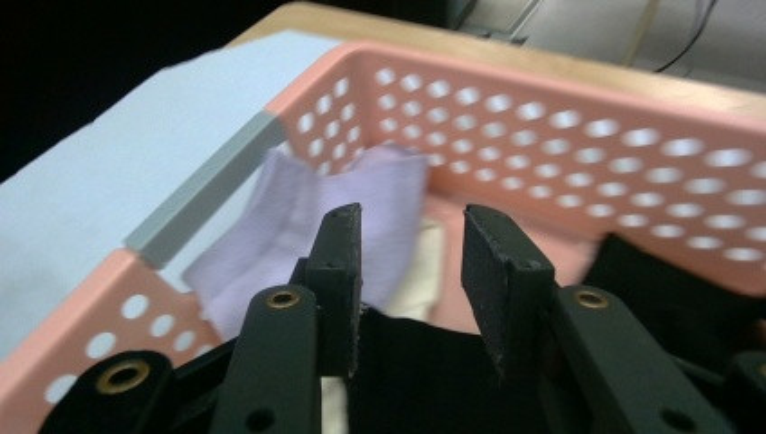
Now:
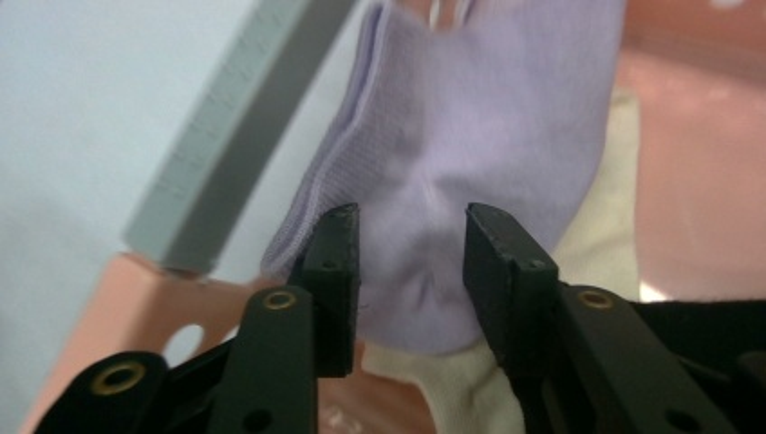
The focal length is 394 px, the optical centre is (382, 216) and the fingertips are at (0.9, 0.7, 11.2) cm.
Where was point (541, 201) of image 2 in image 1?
[378, 275]
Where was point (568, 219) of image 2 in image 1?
[393, 288]
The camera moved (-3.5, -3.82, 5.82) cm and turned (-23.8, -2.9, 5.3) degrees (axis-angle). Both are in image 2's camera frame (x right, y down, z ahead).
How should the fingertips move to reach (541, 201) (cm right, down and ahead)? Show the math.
In image 1: (378, 275)
Lens distortion: small
With the camera's turn undone = (378, 275) rotated by (23.8, 2.9, -5.3) degrees = (396, 108)
Disparity in x = 396 - 541 = -145 px
Pixels from centre = 396 - 382 = 14 px
Depth = (focal length * move right - pixels from centre * move ahead) / disparity = (394 * (-3.5) - 14 * 5.82) / (-145) = (-1379 - 81.48) / (-145) = -1460.48 / (-145) = 10.1 cm
Right of the camera = (x - centre x) * depth / focal length = (541 - 382) * 10.1 / 394 = 4.1 cm
Down from the camera = (y - centre y) * depth / focal length = (201 - 216) * 10.1 / 394 = -0.4 cm
Offset = (right, down, depth) - fingertips = (4.1, -0.4, 10.1) - (0.9, 0.7, 11.2) = (3.2, -1.1, -1.1) cm
Between the fingers? maybe
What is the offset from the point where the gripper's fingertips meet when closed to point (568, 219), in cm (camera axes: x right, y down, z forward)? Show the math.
In image 1: (393, 288)
Lens distortion: small
With the camera's turn undone = (393, 288) rotated by (23.8, 2.9, -5.3) degrees = (412, 120)
Disparity in x = 412 - 568 = -156 px
Pixels from centre = 412 - 382 = 30 px
Depth = (focal length * move right - pixels from centre * move ahead) / disparity = (394 * (-3.5) - 30 * 5.82) / (-156) = (-1379 - 174.6) / (-156) = -1553.6 / (-156) = 10.0 cm
Right of the camera = (x - centre x) * depth / focal length = (568 - 382) * 10.0 / 394 = 4.7 cm
Down from the camera = (y - centre y) * depth / focal length = (219 - 216) * 10.0 / 394 = 0.1 cm
Offset = (right, down, depth) - fingertips = (4.7, 0.1, 10.0) - (0.9, 0.7, 11.2) = (3.8, -0.6, -1.2) cm
Between the fingers? maybe
